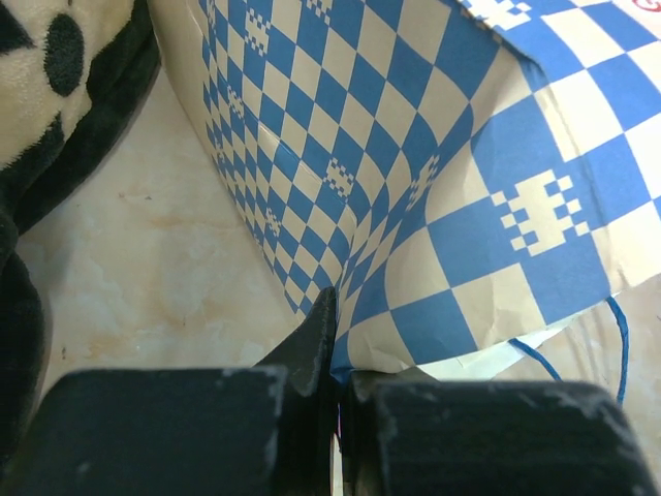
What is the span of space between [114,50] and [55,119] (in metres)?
0.06

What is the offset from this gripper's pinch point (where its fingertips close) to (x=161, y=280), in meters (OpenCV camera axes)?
(-0.095, -0.002, 0.067)

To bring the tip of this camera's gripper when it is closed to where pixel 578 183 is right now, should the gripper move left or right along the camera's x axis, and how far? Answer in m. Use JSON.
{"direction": "right", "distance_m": 0.040}

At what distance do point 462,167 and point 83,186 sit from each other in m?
0.23

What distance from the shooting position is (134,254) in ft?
0.72

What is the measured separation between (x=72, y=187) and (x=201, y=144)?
7.5 centimetres

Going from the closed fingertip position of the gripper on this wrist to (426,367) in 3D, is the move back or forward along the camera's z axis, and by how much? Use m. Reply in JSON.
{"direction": "back", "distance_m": 0.069}

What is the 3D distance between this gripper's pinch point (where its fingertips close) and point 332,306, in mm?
24

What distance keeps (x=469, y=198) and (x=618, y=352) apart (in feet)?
0.85

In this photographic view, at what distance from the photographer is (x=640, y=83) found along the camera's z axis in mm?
70

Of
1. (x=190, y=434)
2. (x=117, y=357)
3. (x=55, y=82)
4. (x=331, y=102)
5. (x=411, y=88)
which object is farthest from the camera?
(x=117, y=357)

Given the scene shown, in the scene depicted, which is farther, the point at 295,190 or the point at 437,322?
the point at 295,190

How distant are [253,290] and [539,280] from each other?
17.7cm

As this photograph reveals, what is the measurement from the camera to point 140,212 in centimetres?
22.8

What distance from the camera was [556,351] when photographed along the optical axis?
9.90 inches

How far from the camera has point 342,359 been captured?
0.277 feet

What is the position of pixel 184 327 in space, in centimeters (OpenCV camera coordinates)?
(-7.9, 4.1, 20.9)

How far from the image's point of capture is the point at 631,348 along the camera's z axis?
0.868 feet

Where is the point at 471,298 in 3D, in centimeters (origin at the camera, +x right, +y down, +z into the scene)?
(2.4, 0.9, 7.2)

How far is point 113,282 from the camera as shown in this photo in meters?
0.21

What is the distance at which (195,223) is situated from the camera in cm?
23.3

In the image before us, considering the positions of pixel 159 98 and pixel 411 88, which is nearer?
pixel 411 88

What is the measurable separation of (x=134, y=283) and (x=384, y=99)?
172 millimetres

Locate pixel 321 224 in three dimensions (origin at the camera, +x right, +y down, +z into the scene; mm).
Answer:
(-5, -9, 151)

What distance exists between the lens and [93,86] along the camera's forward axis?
21.2 cm

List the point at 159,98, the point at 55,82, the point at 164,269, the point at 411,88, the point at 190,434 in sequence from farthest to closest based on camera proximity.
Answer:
the point at 159,98 → the point at 164,269 → the point at 55,82 → the point at 411,88 → the point at 190,434

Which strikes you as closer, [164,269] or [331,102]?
[331,102]
